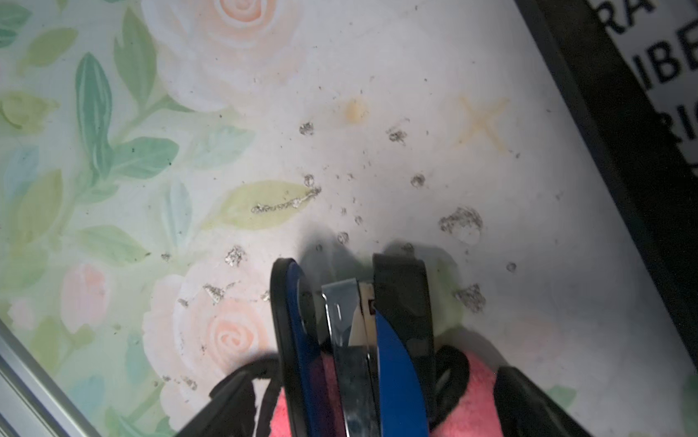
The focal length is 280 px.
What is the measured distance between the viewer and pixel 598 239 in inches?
5.03

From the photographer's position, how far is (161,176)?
167mm

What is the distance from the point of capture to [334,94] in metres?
0.147

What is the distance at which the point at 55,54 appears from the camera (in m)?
0.174

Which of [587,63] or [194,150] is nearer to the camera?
[587,63]

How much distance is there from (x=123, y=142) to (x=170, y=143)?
2.9cm

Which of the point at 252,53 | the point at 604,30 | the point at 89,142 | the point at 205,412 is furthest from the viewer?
the point at 89,142

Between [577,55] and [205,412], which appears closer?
[205,412]

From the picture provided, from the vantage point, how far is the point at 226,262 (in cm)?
16.3

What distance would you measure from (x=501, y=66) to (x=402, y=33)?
0.167 feet

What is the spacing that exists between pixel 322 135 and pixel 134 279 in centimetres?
13.9

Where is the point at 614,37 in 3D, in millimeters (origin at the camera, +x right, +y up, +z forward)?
(114, 72, 112)

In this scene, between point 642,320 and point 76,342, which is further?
point 76,342

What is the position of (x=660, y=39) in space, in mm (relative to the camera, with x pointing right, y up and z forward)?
(118, 64, 97)

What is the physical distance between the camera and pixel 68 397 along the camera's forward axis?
190 millimetres

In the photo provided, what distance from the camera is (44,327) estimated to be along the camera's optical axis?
18.9 centimetres

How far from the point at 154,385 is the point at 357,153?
17.9 cm

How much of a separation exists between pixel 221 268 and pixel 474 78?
0.543 ft

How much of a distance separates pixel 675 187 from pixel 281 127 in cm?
18.9

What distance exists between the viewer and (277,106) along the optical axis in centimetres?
15.2

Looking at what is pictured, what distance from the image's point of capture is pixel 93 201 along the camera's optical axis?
0.176 m

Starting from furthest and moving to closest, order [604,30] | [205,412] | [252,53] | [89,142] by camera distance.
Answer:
[89,142] → [252,53] → [604,30] → [205,412]

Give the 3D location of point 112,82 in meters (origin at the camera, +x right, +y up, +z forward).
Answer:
(-0.132, 0.072, 0.168)
